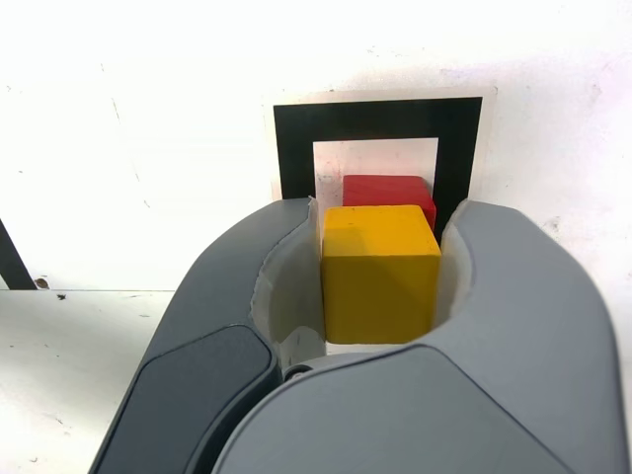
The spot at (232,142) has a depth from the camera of 19.5 centimetres.
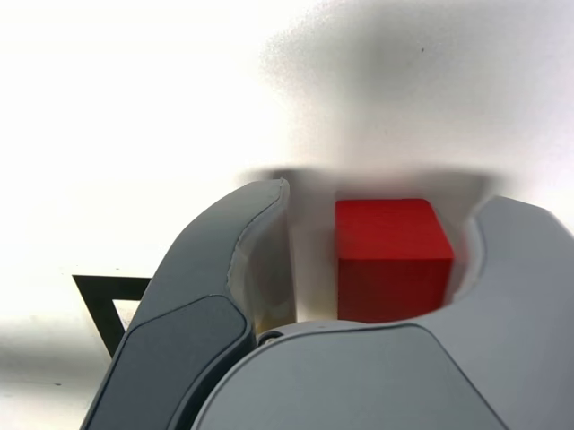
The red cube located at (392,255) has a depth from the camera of 11.4 centimetres.
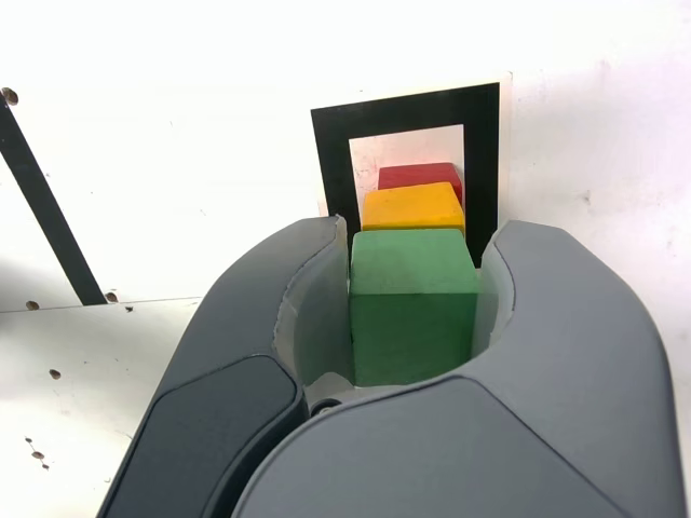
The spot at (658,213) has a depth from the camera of 23.4 centimetres.
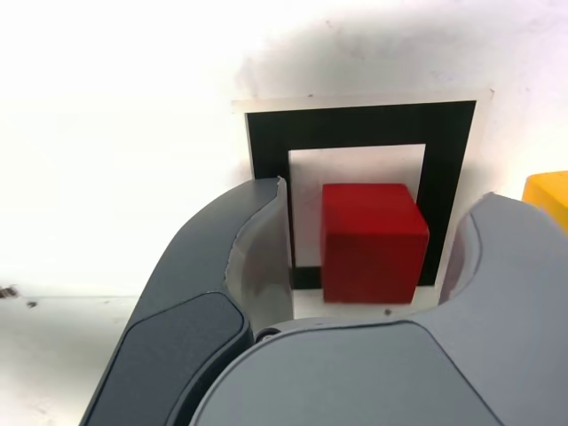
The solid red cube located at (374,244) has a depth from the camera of 13.6 centimetres.
